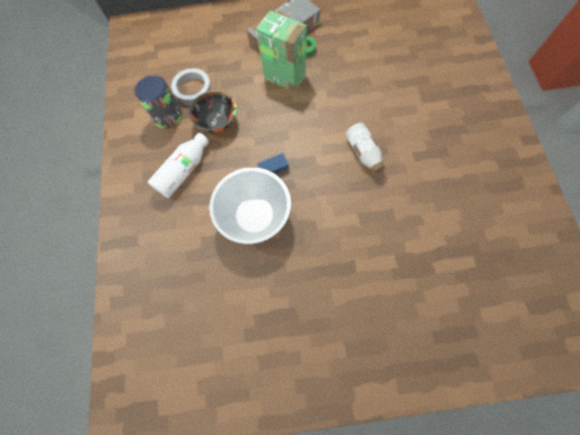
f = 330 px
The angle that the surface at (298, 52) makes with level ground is 90°.
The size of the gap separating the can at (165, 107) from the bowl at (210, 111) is 1.4 inches.
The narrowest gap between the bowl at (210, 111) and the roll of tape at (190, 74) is 0.9 inches.
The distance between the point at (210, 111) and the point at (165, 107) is 4.4 inches.
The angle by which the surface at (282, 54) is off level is 90°.
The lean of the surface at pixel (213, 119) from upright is 89°.
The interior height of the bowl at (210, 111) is 1.6 inches.
